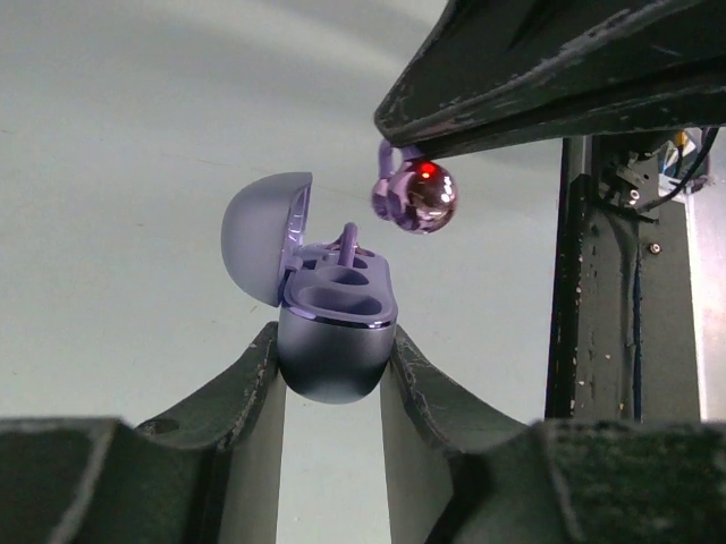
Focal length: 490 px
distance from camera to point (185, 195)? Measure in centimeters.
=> I'd estimate 38.1 cm.
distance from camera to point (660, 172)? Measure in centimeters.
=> I'd estimate 51.4 cm.
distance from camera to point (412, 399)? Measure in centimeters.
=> I'd estimate 8.9 cm.
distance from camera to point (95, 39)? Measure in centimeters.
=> I'd estimate 41.4 cm.
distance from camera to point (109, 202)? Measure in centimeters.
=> I'd estimate 36.3 cm.
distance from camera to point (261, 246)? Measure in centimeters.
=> I'd estimate 10.5 cm.
